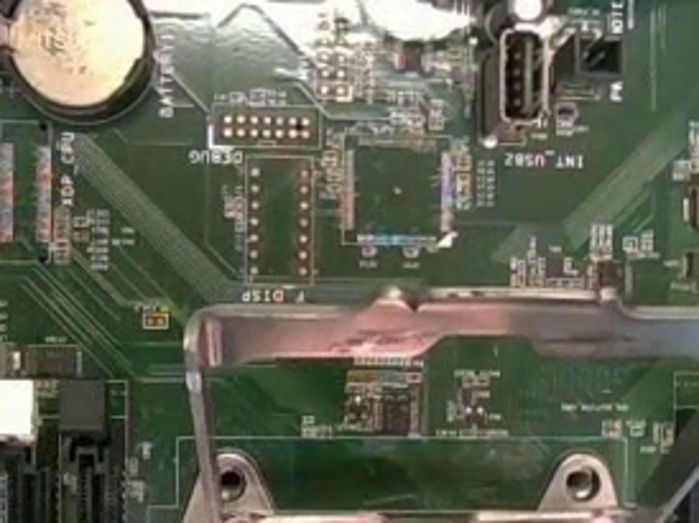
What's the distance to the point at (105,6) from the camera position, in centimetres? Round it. Roughly 16 centimetres.
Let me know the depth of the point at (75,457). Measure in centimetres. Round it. Roughly 14 centimetres.
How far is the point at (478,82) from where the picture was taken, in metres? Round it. Roughly 0.16 metres.
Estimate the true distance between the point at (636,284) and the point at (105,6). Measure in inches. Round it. Roughly 4 inches.
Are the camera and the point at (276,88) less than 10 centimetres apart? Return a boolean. False
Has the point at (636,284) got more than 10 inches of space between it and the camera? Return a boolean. False
